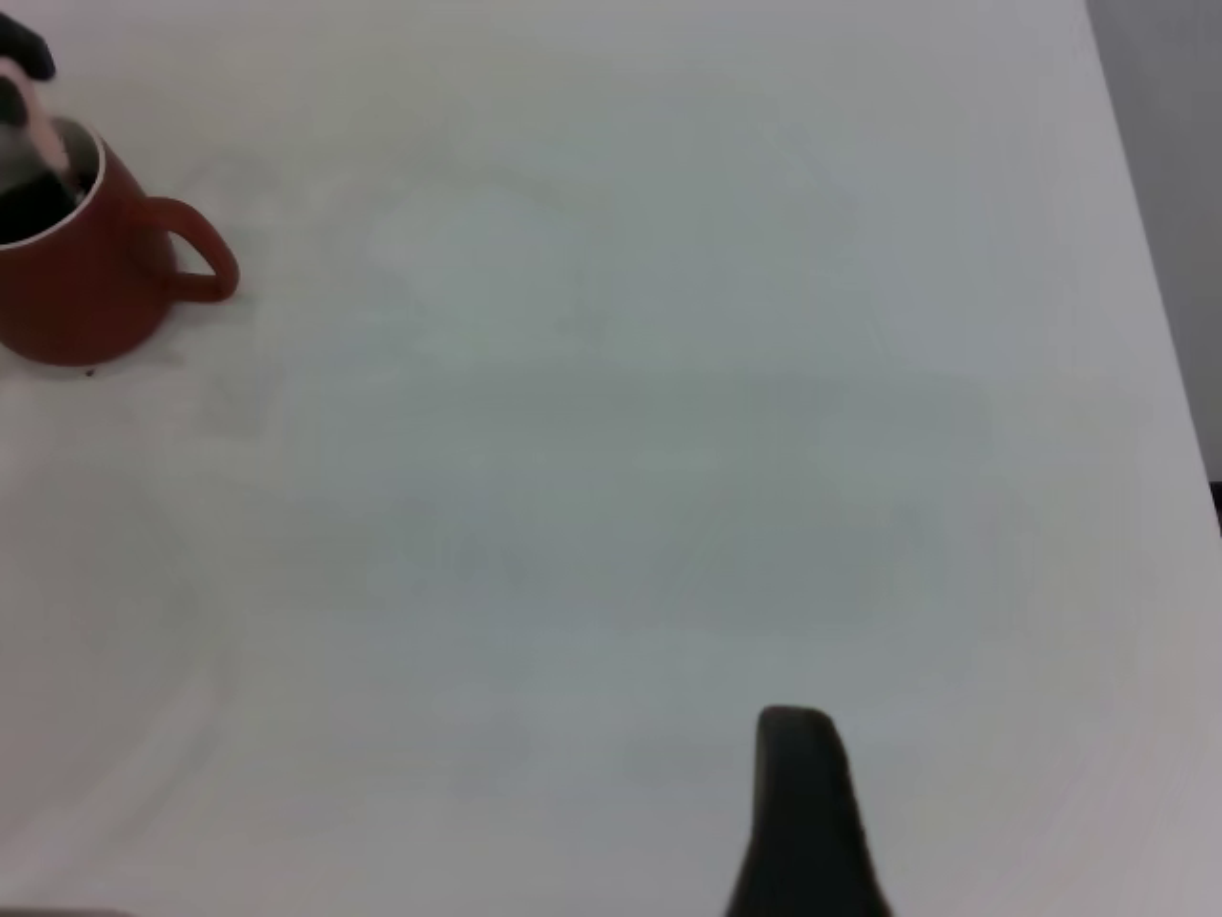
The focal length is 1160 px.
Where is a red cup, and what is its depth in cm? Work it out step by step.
Location: (77, 287)
Endpoints: (119, 159), (119, 356)
Size in the image = 356 - 159 = 197 px
Physical size ≈ 9.4 cm
Depth = focal length * physical size / size in the image = 1160 * 9.4 / 197 = 55.4 cm
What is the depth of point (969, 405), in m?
0.559
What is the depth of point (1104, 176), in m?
0.633
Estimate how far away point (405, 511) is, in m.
0.526
